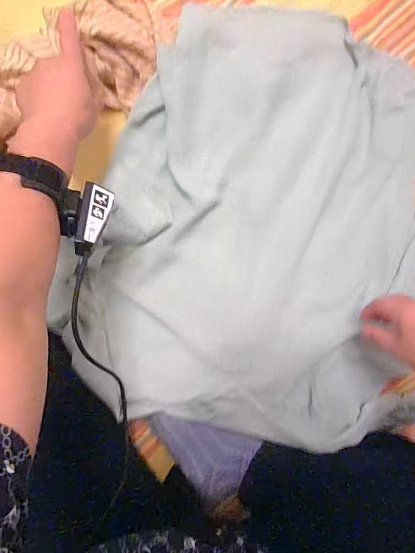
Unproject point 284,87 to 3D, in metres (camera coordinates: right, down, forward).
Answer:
(0.109, -0.259, 0.476)

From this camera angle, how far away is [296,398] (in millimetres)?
464

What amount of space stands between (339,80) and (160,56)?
0.814ft

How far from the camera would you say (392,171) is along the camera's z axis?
1.567 ft

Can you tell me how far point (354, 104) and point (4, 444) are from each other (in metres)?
0.551

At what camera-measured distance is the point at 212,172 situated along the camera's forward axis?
480mm

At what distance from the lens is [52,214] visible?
308 millimetres

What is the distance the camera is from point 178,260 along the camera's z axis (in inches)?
18.70

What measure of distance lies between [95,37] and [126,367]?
1.339ft

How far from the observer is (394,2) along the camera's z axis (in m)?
0.488

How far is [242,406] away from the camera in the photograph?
0.467 metres

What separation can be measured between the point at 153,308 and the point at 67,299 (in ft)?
0.363

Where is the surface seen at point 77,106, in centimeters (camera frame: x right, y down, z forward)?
(-13.0, -16.9, 36.5)

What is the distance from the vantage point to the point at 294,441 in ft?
1.492

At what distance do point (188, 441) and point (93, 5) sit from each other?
0.579 m

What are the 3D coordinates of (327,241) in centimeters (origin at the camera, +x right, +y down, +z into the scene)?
(17.4, -4.7, 47.6)

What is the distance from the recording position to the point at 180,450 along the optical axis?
47.2cm

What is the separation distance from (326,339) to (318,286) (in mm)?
78
